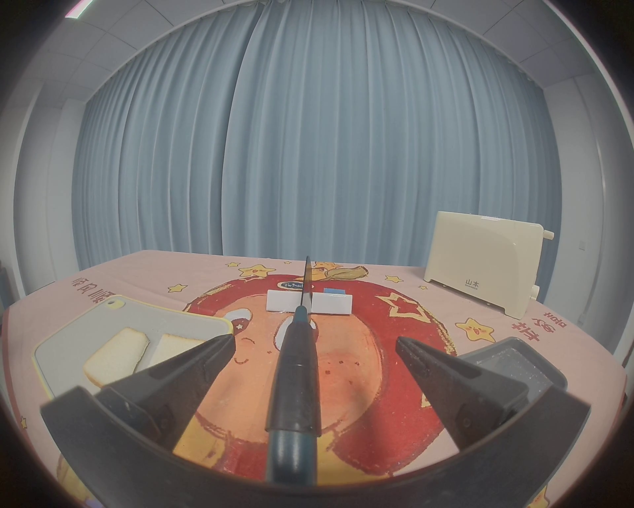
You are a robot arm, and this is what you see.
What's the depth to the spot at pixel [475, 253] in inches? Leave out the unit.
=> 9.8
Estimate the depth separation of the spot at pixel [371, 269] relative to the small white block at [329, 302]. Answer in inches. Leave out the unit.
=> 7.7
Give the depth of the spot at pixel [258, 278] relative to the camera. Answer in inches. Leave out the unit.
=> 13.0
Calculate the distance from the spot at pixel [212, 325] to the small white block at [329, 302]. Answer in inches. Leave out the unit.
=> 5.9
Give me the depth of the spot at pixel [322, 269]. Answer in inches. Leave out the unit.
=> 15.8
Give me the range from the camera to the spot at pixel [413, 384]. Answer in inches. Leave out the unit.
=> 4.5
